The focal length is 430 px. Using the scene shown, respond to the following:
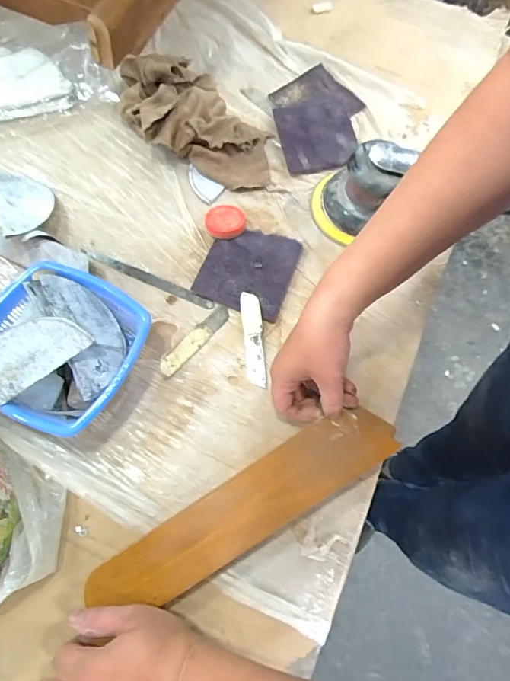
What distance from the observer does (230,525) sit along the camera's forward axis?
0.378 m

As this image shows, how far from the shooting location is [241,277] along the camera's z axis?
486 mm

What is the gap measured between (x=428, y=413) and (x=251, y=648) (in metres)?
0.960

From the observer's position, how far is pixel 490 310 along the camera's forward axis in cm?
133.8

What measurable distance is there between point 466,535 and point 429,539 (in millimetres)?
73

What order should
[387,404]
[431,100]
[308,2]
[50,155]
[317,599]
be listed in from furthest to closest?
[308,2] → [431,100] → [50,155] → [387,404] → [317,599]

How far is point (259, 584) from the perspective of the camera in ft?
1.265

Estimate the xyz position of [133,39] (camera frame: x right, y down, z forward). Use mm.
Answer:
(-151, -374, 532)

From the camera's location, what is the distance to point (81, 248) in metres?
0.499

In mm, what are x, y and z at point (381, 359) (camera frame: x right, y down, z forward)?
(139, 21, 471)

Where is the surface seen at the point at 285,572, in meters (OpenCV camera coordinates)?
(0.027, 0.211, 0.392)

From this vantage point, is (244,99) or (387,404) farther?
(244,99)

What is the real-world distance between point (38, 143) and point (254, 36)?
35.0cm

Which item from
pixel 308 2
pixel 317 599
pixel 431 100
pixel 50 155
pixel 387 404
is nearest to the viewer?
pixel 317 599

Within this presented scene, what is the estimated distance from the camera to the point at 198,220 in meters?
0.519

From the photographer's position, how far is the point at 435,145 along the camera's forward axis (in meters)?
0.332

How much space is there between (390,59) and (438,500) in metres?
0.649

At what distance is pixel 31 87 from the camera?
21.31 inches

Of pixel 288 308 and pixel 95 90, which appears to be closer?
pixel 288 308

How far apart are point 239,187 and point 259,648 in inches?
18.99

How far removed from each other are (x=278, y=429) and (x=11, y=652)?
0.295 meters

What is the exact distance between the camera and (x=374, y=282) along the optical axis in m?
0.346

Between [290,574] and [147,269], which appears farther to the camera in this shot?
[147,269]
